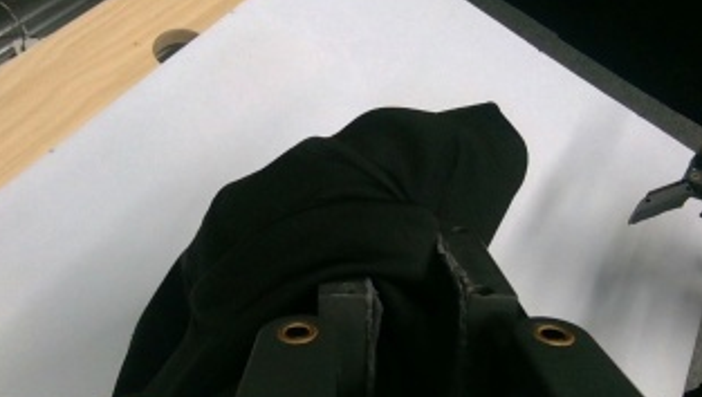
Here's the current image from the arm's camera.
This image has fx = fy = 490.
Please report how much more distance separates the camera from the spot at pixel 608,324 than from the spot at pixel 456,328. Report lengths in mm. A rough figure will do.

About 313mm further away.

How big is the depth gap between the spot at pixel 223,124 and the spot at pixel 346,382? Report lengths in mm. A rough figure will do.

Depth difference is 312mm.

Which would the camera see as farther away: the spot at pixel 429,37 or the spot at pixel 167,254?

It's the spot at pixel 429,37.

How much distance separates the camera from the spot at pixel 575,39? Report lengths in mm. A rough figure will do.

The depth is 1336mm.

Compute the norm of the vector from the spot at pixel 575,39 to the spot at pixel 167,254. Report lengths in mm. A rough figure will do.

Estimated: 1328mm.

